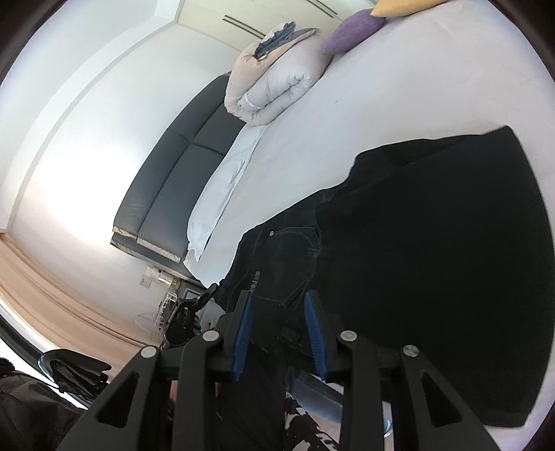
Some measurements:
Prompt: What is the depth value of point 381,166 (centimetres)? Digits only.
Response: 20.2

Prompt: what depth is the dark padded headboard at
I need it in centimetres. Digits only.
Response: 142.0

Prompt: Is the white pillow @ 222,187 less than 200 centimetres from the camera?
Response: Yes.

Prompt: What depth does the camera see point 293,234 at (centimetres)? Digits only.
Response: 32.0

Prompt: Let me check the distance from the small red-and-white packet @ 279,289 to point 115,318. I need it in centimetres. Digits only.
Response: Not in frame.

